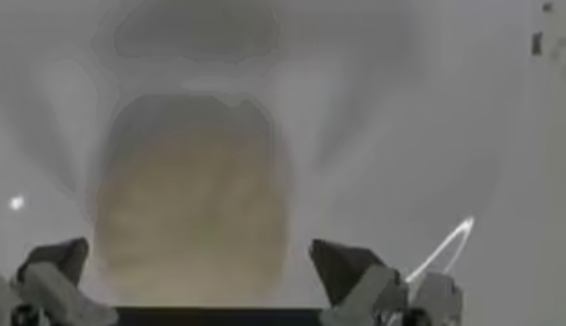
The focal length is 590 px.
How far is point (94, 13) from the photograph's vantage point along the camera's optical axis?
0.234 m

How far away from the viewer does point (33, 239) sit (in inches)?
9.52

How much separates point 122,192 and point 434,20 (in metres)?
0.161

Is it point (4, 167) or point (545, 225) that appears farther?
point (545, 225)

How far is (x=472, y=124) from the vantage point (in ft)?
0.969

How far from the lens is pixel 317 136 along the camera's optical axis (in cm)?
27.4

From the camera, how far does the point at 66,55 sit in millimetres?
233

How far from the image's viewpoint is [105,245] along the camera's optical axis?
0.252 metres

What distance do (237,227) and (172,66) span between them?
7.7cm

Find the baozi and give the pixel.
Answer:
(188, 200)

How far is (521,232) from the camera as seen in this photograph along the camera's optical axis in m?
0.313

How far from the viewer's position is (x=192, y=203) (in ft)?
0.853

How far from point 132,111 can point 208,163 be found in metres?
0.041

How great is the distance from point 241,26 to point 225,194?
7.4 cm

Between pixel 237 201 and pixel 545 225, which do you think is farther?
pixel 545 225

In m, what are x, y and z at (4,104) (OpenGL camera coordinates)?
(-0.115, 0.024, -0.229)

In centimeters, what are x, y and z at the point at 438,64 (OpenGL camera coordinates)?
(6.9, 4.6, -28.5)

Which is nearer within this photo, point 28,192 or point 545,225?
point 28,192
